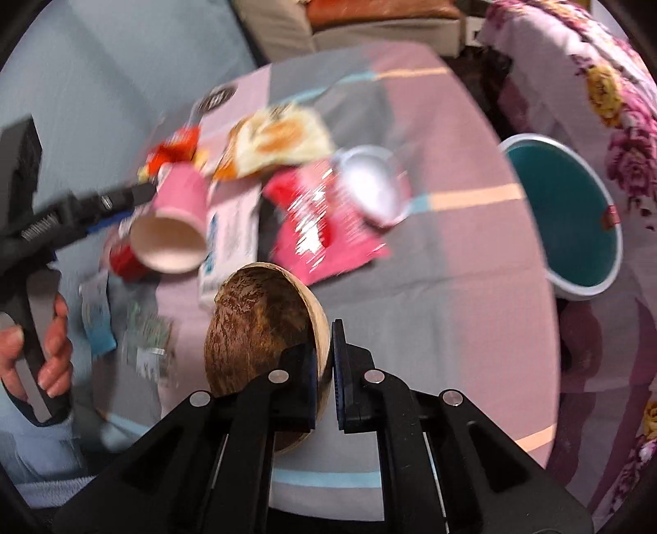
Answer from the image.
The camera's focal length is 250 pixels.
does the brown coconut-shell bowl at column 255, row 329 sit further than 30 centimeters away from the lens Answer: No.
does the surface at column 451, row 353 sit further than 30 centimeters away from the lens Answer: No.
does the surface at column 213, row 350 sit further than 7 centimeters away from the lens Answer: Yes.
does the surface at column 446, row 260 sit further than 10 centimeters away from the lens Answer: Yes.
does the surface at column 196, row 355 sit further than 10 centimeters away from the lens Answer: Yes.
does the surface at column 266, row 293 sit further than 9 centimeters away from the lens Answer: Yes.
